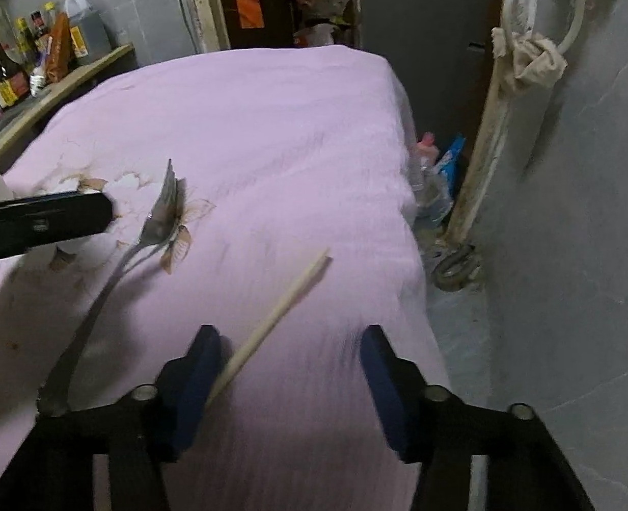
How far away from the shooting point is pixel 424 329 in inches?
5.47

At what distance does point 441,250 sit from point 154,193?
3.336ft

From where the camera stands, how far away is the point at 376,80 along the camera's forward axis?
28.5 centimetres

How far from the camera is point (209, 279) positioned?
150 mm

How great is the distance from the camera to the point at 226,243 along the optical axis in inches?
6.50

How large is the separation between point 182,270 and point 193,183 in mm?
73

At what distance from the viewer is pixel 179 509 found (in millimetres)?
83

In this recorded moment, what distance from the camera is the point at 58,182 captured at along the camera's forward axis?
0.217m

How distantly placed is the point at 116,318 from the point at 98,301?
0.060 feet

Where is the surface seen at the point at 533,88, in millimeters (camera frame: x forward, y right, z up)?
(517, 521, 380)

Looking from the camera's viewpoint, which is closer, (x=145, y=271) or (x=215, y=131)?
(x=145, y=271)

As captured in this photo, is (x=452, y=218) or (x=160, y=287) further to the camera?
(x=452, y=218)

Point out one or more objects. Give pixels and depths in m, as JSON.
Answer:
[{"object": "pale wooden chopstick", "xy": [279, 310], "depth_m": 0.139}, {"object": "fork", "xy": [142, 245], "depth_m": 0.165}, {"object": "grey floor", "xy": [465, 331], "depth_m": 0.869}]

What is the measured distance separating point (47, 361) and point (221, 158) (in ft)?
0.583

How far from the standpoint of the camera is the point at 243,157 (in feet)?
0.690

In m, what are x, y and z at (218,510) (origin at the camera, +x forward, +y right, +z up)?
(0.085, -0.033, -0.096)

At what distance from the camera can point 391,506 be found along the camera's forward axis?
87mm

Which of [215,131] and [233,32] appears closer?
[215,131]
